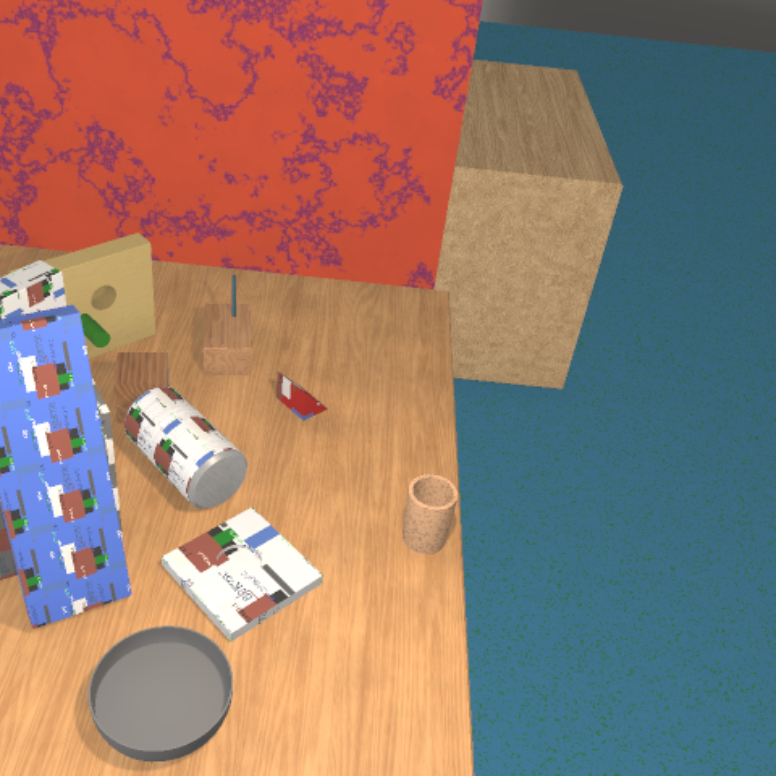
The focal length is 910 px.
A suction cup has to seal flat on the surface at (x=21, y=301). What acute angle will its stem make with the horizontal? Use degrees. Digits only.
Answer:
1
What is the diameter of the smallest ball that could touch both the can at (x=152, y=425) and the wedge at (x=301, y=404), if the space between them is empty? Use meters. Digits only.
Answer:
0.11
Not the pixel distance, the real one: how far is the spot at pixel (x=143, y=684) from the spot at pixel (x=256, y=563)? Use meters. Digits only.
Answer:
0.15
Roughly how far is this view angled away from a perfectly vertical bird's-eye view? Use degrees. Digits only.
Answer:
52
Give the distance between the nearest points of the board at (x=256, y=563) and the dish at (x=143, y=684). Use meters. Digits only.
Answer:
0.02
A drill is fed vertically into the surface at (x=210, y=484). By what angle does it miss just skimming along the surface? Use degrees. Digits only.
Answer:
0
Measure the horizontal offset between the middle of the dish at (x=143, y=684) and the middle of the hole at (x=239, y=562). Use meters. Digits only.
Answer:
0.14
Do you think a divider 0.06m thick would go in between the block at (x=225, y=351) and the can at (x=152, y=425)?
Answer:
yes
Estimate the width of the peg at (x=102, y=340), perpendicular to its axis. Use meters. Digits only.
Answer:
0.02
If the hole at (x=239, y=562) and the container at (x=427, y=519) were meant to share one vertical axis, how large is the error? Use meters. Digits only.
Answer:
0.18
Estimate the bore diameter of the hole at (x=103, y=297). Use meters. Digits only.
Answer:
0.03
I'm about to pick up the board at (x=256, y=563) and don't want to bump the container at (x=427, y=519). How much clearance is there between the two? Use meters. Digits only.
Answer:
0.09
